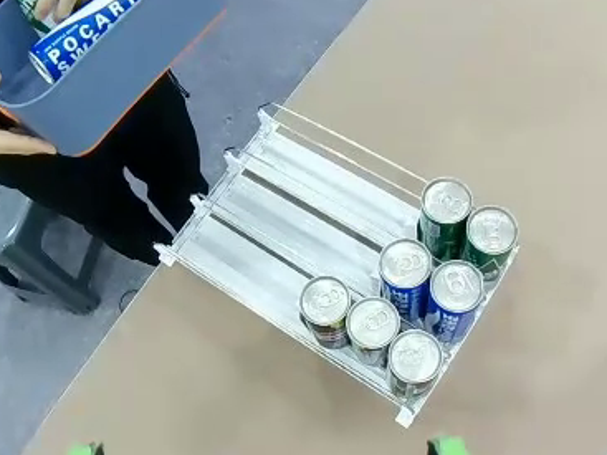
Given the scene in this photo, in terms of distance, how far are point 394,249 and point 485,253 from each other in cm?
8.9

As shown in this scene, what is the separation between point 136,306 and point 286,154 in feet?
0.923

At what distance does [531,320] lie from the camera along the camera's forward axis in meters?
0.660

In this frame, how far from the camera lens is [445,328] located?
23.34 inches

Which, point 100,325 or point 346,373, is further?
point 100,325

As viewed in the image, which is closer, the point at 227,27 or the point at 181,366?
the point at 181,366

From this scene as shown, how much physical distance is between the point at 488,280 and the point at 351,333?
17.9 cm

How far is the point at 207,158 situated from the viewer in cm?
190.6

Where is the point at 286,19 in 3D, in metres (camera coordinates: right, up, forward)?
(-0.054, 0.768, 2.102)

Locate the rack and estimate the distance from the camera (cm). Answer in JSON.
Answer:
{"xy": [291, 205], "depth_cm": 75.9}

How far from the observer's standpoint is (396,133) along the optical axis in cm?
78.2

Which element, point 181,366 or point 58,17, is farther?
point 181,366

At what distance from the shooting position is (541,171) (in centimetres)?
73.0

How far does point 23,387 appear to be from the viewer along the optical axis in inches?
65.27

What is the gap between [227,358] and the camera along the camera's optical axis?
698mm

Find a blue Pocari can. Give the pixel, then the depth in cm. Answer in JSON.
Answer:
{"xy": [86, 28], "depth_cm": 57.0}

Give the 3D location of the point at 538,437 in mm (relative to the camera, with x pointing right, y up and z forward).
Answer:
(268, -232, 606)

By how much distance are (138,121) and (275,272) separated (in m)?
0.446

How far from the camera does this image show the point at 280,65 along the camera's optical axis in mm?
2018
